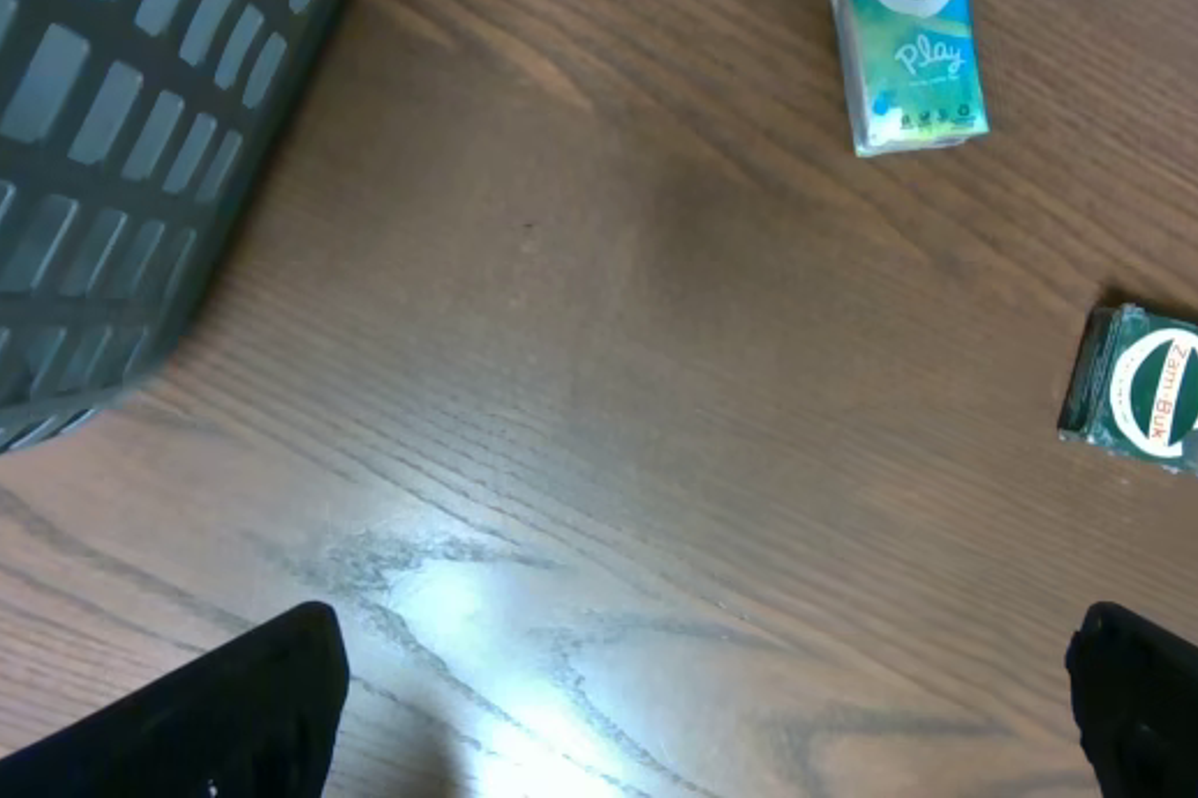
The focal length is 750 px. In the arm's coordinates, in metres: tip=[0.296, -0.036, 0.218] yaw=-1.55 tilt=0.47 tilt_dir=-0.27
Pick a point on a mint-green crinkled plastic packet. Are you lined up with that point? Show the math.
Mint-green crinkled plastic packet: pixel (914, 93)
Spot straight below the gripper: (621, 455)
Gap right in the picture ≈ 0.113 m
Gap up in the picture ≈ 0.150 m
Picture right, in the arm's axes = (cos(yaw), sin(yaw)) = (cos(-1.55), sin(-1.55)) = (0.021, -1.000)
Picture up, in the arm's axes = (-sin(yaw), cos(yaw)) = (1.000, 0.021)
Move = gap right · picture right + gap up · picture up = 0.113 · (0.021, -1.000) + 0.150 · (1.000, 0.021) = (0.152, -0.110) m
Target = tip + move = (0.296, -0.036) + (0.152, -0.110) = (0.448, -0.146) m
Length of the move = √(0.152² + (-0.110)²) = 0.188 m
Lined up (within 0.02 m)? 0.188 ≥ 0.02, so no
